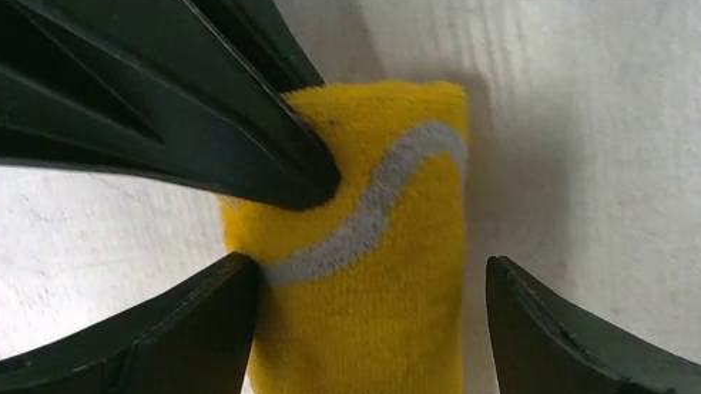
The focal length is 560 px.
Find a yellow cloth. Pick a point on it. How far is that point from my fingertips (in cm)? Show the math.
Where the fingertips would meet: at (371, 267), depth ≈ 14.9 cm
Yellow cloth: at (356, 366), depth ≈ 13.2 cm
Forward = object depth − fingertip depth = 13.2 − 14.9 = -1.7 cm
Right of the fingertips ≈ -0.3 cm
Down from the fingertips ≈ 2.2 cm
Distance = √(forward² + right² + down²) = √((-1.7)² + (-0.3)² + 2.2²) = 2.8 cm
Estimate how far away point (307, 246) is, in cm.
13.1
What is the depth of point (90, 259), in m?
0.212
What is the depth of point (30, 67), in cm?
9.8
